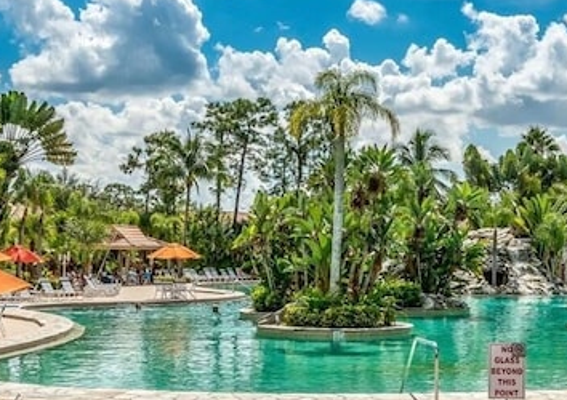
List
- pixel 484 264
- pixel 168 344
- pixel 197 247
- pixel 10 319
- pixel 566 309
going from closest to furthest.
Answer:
pixel 168 344 → pixel 10 319 → pixel 566 309 → pixel 484 264 → pixel 197 247

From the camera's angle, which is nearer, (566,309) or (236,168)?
(566,309)

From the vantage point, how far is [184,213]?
61137 mm

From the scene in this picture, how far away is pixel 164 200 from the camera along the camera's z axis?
63627mm

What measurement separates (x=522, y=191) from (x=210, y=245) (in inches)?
793

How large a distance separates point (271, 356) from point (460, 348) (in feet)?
15.2

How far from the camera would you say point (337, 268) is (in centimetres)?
2672

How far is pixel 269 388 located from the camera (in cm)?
1666

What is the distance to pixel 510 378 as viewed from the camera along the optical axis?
7.64 metres

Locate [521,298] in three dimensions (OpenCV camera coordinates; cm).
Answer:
(1086, 449, 4244)

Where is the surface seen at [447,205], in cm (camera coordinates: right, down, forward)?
(694, 23, 3969)

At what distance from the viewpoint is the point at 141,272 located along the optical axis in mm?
54639

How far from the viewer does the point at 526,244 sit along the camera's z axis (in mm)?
47261

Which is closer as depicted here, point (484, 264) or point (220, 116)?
point (484, 264)

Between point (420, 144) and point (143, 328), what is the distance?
28.1 m

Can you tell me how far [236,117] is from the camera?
6073cm

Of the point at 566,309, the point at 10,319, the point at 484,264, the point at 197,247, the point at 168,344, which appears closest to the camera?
the point at 168,344

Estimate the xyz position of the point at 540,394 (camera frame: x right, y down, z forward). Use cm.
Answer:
(354, 268, 1272)

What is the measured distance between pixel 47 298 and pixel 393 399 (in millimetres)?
26632

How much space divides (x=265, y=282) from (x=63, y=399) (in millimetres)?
18394

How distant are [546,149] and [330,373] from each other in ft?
170

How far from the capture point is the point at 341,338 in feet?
82.2

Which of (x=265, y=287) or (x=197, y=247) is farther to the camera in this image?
(x=197, y=247)
